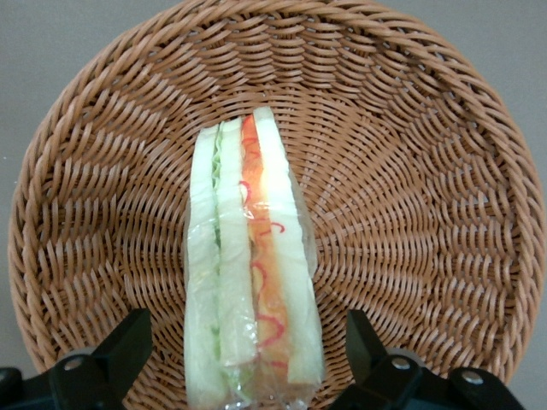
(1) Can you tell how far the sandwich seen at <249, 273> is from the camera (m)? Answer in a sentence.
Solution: In camera coordinates, the sandwich seen at <249, 273> has a depth of 0.13 meters.
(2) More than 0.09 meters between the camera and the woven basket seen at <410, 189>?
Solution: yes
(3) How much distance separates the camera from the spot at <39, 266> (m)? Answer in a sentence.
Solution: Seen from the camera, the spot at <39, 266> lies at a depth of 0.18 meters.
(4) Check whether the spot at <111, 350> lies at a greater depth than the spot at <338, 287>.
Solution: no
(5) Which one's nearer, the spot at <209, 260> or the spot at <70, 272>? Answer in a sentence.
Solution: For the spot at <209, 260> versus the spot at <70, 272>, closer to the camera is the spot at <209, 260>.
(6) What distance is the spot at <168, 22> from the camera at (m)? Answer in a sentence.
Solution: The camera's distance to the spot at <168, 22> comes out to 0.17 meters.
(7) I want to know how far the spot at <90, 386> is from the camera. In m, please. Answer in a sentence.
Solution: From the viewpoint of this photo, the spot at <90, 386> is 0.09 meters away.
